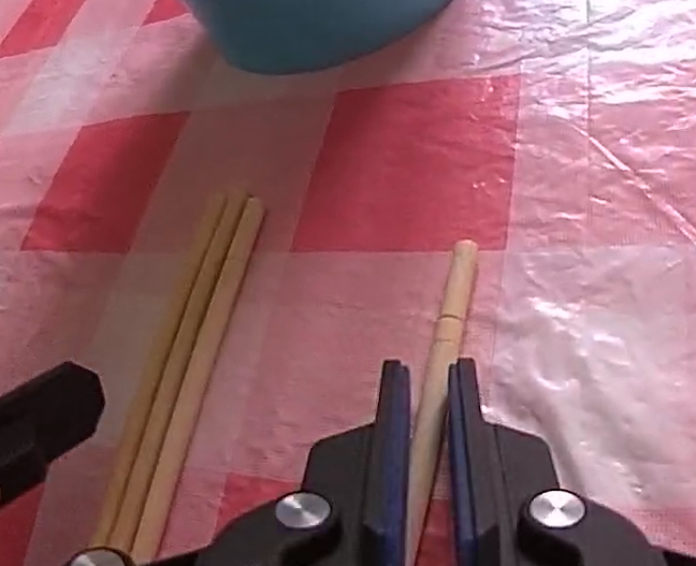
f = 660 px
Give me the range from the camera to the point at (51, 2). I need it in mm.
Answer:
311 mm.
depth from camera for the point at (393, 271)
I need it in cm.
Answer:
15.3 cm.
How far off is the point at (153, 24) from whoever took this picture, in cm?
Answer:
25.7 cm.
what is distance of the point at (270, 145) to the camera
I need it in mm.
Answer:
191 mm.
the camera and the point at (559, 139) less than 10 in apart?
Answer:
Yes.
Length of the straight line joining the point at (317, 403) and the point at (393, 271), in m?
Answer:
0.035 m.
